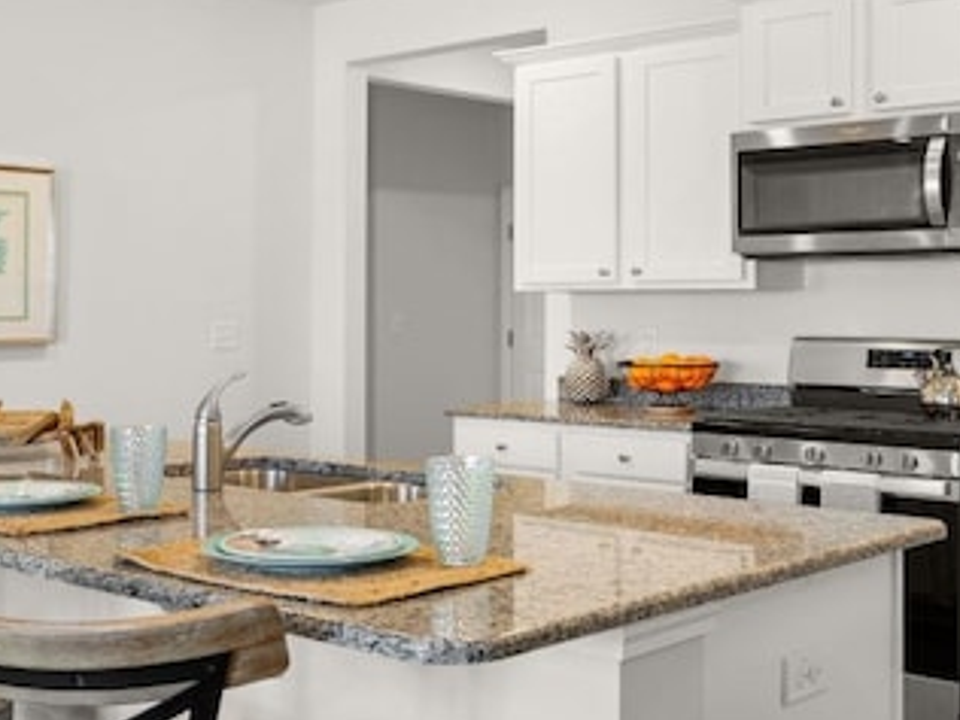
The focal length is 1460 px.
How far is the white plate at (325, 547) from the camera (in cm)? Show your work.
Edges: (203, 547), (420, 547)
True size ~ 29.8 cm
Size in pixels = 420 - 203 = 217 px
Depth = focal length * true size / size in pixels = 1460 * 29.8 / 217 = 200.5 cm
